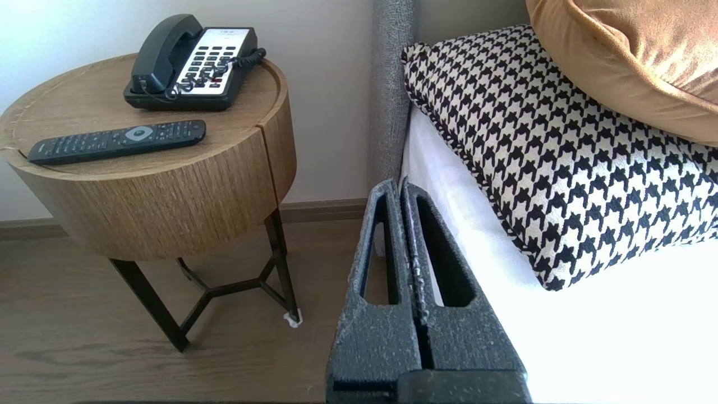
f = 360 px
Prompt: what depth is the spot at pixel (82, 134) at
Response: Maybe 0.454 m.

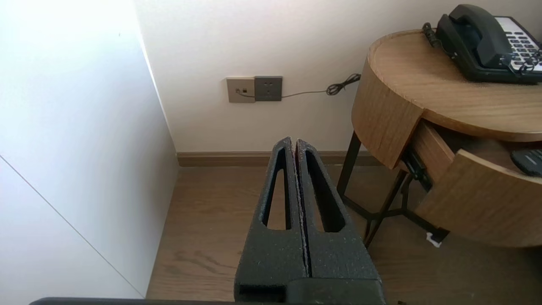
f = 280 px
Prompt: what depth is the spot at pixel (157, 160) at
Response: Maybe 0.924 m.

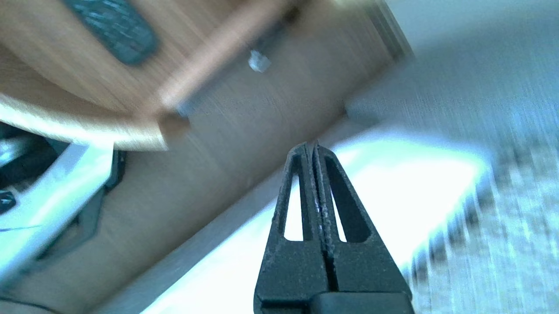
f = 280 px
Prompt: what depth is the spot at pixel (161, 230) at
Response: Maybe 0.817 m.

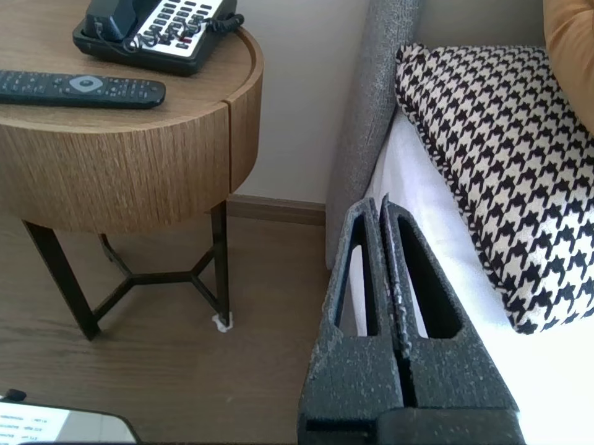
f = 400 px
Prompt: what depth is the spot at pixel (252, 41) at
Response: Maybe 0.587 m.

